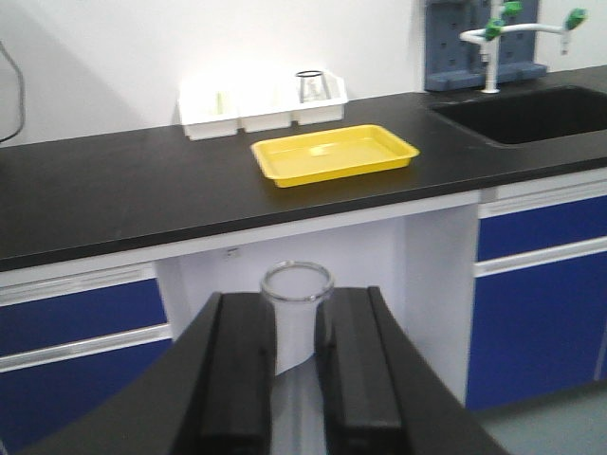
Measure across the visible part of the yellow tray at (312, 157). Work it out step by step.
Physical span ≈ 33.1 cm
Endpoints: (260, 166), (404, 142)
Apparent span = √((404 - 260)² + (166 - 142)²) = 146 px
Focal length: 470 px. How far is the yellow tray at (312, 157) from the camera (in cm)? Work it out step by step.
Depth = focal length × physical span / apparent span = 470 × 33.1 / 146 = 106.6 cm
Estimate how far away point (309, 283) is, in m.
0.12
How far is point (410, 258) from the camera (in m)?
1.40
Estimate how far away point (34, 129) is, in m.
1.43
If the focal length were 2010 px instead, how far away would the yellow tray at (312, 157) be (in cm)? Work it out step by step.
Depth = focal length × physical span / apparent span = 2010 × 33.1 / 146 = 455.7 cm
